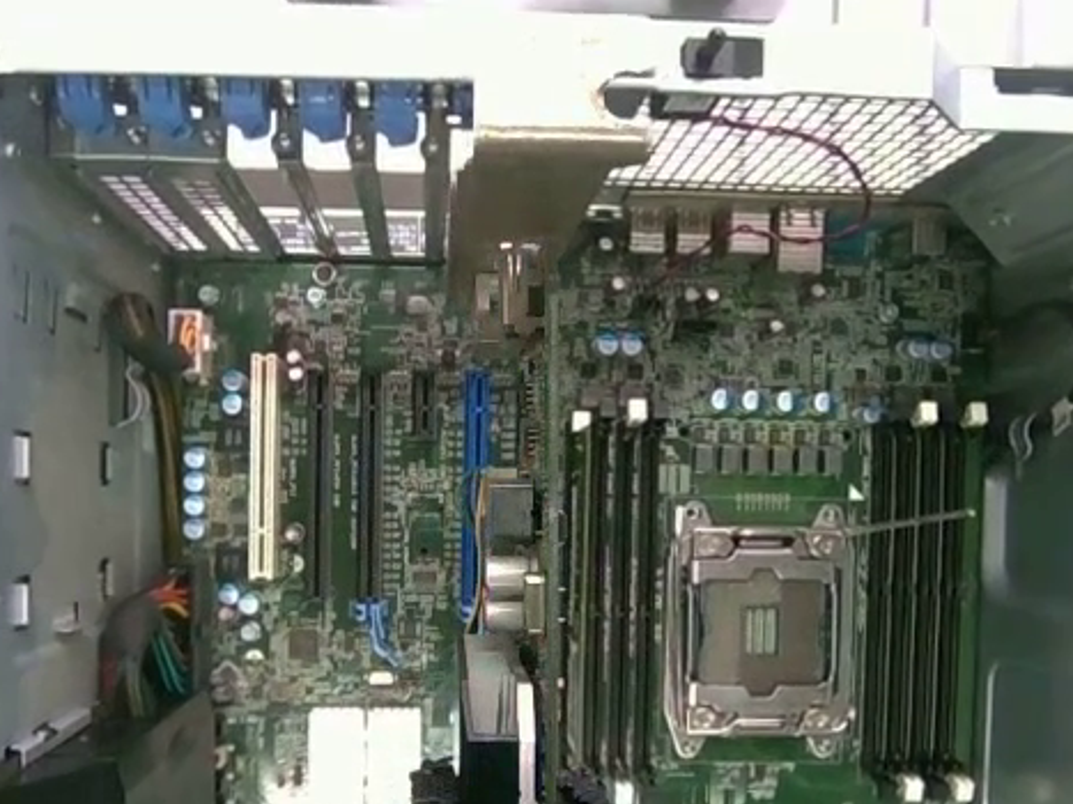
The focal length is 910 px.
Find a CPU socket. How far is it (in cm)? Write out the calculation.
Pixel: (761, 596)
Edge pixels: (759, 527), (759, 733)
Span in pixels = 733 - 527 = 206 px
Actual span: about 8.3 cm
Depth = focal length * actual span / span in pixels = 910 * 8.3 / 206 = 36.7 cm
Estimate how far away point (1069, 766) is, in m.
0.314
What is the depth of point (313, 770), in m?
0.355
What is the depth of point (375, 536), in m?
0.357
